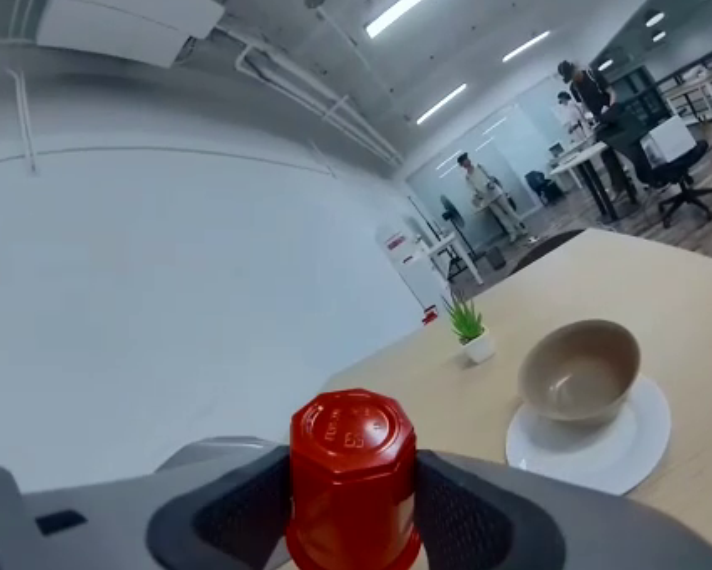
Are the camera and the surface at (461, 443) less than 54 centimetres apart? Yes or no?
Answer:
yes
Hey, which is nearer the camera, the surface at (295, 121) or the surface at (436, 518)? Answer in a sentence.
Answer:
It's the surface at (436, 518).
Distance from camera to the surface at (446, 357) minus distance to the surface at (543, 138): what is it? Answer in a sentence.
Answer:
I'd say -358.4 centimetres.
